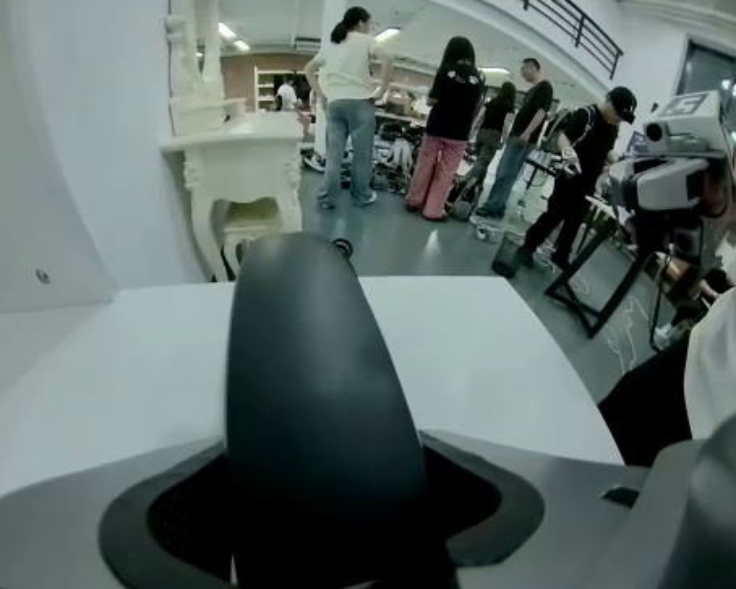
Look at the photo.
Using depth, how far is the spot at <438, 179> from the spot at <305, 150> in cm?
204 cm.
What distance separates the spot at <149, 309> from the camera in cm?
14 cm.
Estimate the camera's range to the spot at <438, 179>. Give it in cm.
205 cm.
need distance the spot at <149, 309> to the spot at <391, 163>
Give it in cm.
359 cm.
Quick one: depth of the spot at <119, 362> in cm?
10 cm.
Depth estimate for the spot at <391, 163>, please. Give it in cm.
320 cm.
